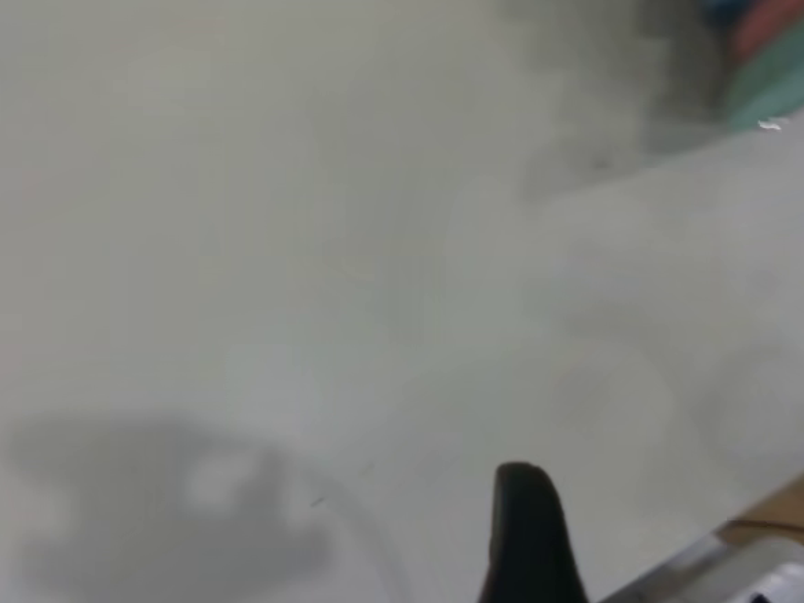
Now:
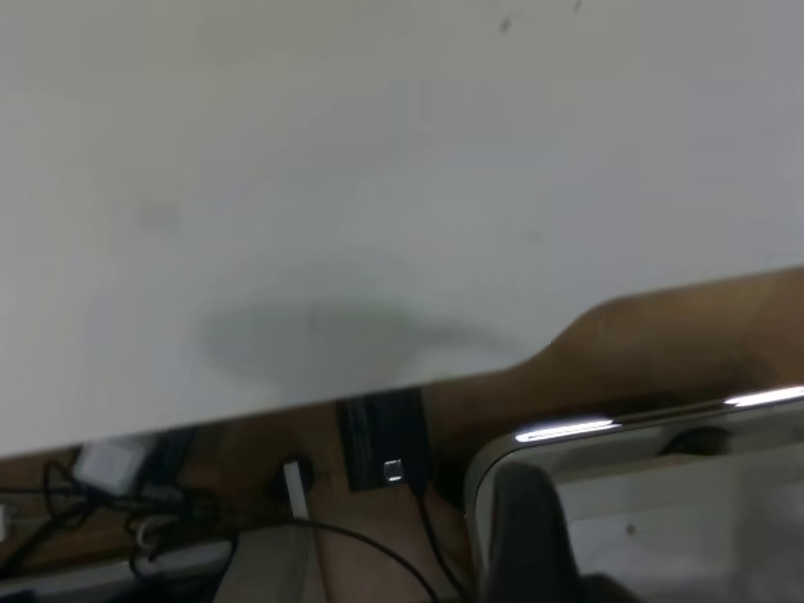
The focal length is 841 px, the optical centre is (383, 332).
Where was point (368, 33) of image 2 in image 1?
[181, 568]
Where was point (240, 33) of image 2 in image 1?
out of view
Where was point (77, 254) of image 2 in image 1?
out of view
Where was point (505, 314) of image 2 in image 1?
out of view
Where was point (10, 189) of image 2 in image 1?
out of view
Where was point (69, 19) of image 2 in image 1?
out of view
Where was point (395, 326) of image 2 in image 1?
out of view
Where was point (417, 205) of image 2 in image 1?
out of view
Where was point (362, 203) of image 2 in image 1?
out of view
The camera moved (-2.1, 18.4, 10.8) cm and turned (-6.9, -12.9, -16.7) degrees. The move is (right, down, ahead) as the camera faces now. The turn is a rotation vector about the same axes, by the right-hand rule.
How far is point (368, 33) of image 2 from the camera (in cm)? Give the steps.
In image 1: (181, 568)
Lens distortion: small
Without the rotation = (181, 568) rotated by (6.9, 12.9, 16.7) degrees = (333, 420)
Shift in y = 420 - 33 = 387 px
Pixels from centre = 420 - 332 = 88 px
Depth = (focal length × move down - pixels from centre × move ahead) / shift = (841 × 18.4 - 88 × 10.8) / 387 = (15474.4 - 950.4) / 387 = 14524 / 387 = 37.5 cm
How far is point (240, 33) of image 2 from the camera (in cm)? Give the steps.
In image 1: out of view, so can't triangulate
Depth ≈ 37.6 cm
